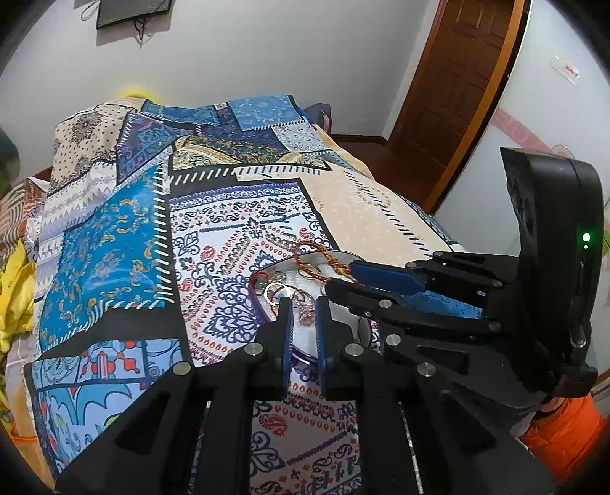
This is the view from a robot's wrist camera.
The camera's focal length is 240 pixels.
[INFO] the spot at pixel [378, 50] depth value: 126.3 cm.
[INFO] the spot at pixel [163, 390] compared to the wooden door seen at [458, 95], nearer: The spot at pixel [163, 390].
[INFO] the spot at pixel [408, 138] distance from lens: 177.1 cm.
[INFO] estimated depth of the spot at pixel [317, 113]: 130.6 cm.
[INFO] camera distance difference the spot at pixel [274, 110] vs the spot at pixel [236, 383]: 57.2 cm.
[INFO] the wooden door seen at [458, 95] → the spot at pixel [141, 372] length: 203.0 cm.
